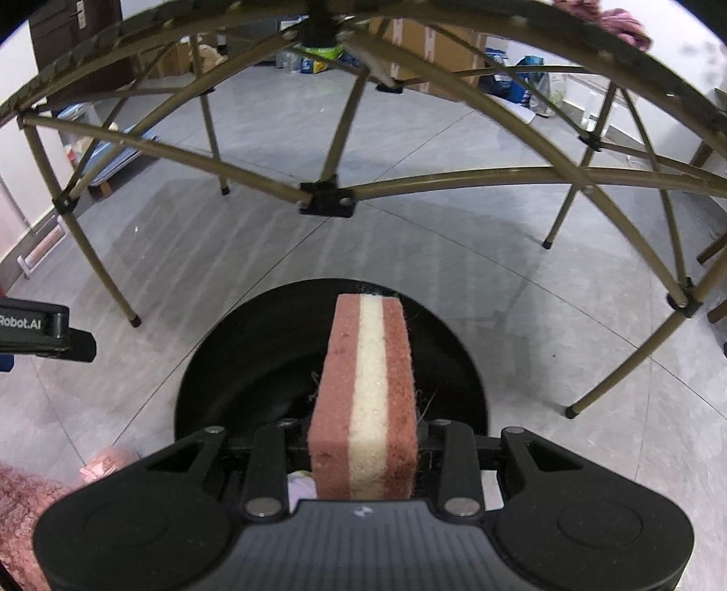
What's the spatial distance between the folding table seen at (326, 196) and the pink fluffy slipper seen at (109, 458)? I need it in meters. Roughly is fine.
Approximately 0.45 m.
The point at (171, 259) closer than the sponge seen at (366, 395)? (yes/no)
no
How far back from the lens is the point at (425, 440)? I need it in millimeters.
The depth is 99 mm.
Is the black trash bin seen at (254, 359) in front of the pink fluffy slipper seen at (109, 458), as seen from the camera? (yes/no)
yes
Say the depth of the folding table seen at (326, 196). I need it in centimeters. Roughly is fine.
I'd estimate 26 cm.
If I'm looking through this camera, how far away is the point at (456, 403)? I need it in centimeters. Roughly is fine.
26 cm from the camera.
